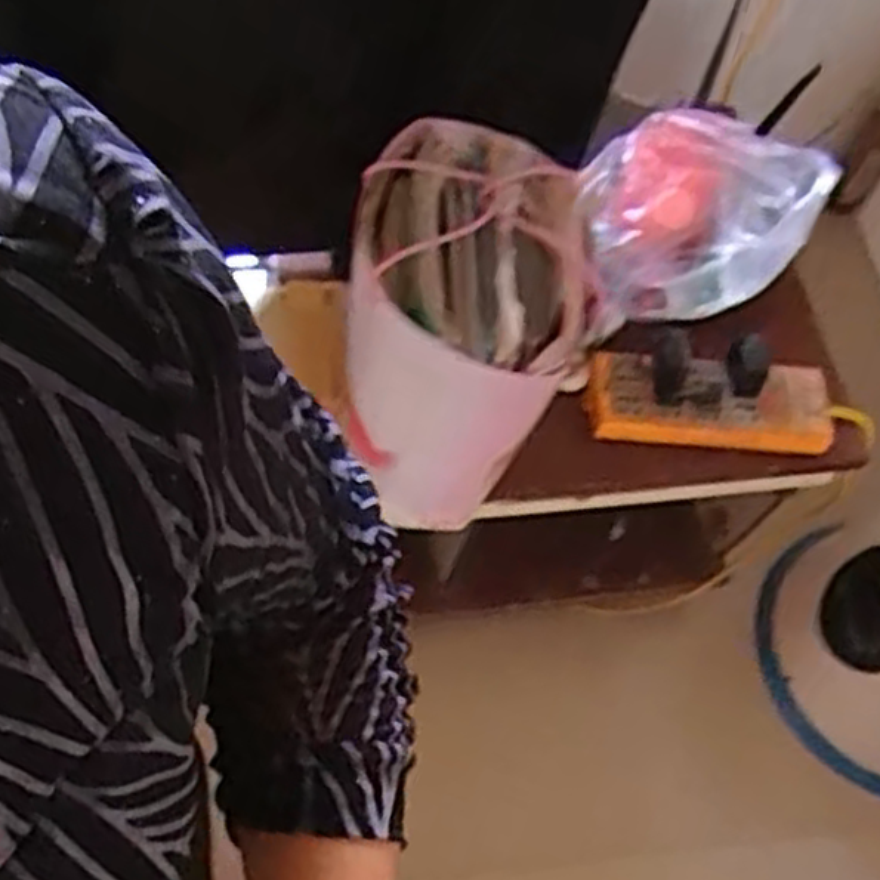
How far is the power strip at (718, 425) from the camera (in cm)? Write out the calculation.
Edge pixels: (584, 395), (832, 416)
True size ≈ 26.4 cm
Size in pixels = √((832 − 584)² + (416 − 395)²) = 249 px
Focal length ≈ 1060 px
Depth = focal length × true size / size in pixels = 1060 × 26.4 / 249 = 112.4 cm
